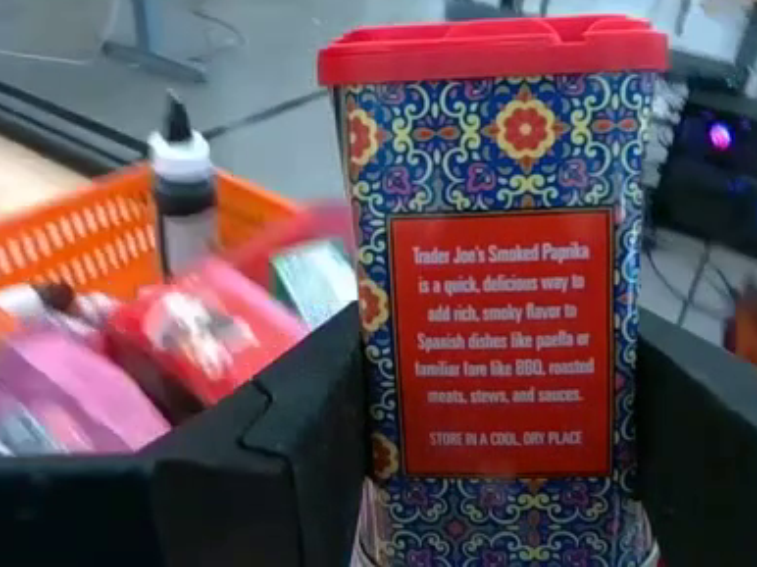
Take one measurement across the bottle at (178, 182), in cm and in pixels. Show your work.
Real span ≈ 2.9 cm
Opposite edges: (154, 185), (213, 180)
Span in pixels = √((213 − 154)² + (185 − 180)²) = 59 px
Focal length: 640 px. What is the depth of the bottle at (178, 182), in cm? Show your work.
Depth = focal length × real span ÷ span in pixels = 640 × 2.9 ÷ 59 = 31.5 cm
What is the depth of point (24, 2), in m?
3.67
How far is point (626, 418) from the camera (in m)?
0.09
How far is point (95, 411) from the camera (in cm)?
14.9
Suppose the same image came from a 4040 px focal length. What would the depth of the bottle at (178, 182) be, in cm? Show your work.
Depth = focal length × real span ÷ span in pixels = 4040 × 2.9 ÷ 59 = 198.6 cm
